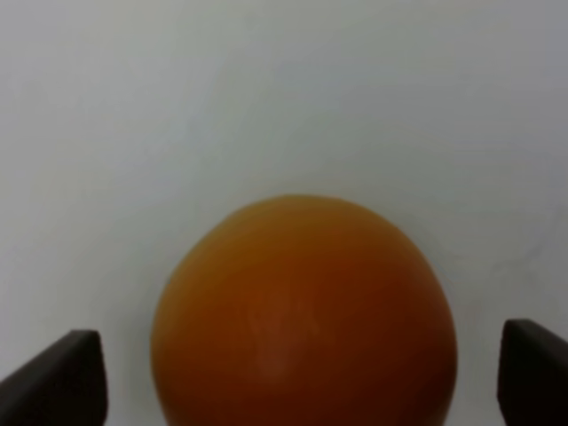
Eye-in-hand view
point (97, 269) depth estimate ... 14 centimeters
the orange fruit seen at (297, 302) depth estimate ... 10 centimeters
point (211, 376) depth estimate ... 10 centimeters
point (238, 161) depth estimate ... 13 centimeters
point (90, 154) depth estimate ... 13 centimeters
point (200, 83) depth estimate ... 13 centimeters
